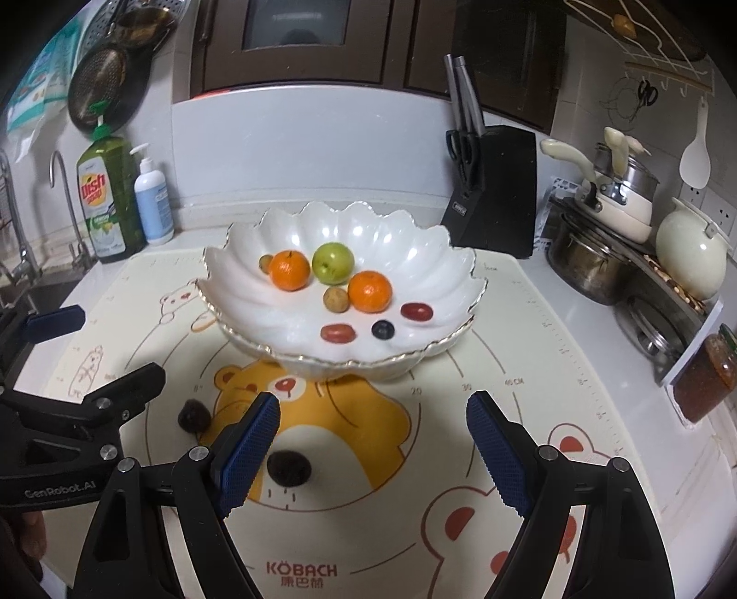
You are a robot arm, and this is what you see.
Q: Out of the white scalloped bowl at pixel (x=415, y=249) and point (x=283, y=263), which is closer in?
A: point (x=283, y=263)
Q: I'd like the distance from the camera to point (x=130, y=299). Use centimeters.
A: approximately 28.1 cm
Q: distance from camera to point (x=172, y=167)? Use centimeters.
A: approximately 36.6 cm
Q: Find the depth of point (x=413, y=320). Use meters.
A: approximately 0.294 m
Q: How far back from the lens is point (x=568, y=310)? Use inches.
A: approximately 14.6 in
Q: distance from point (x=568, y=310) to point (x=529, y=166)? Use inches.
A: approximately 9.2 in
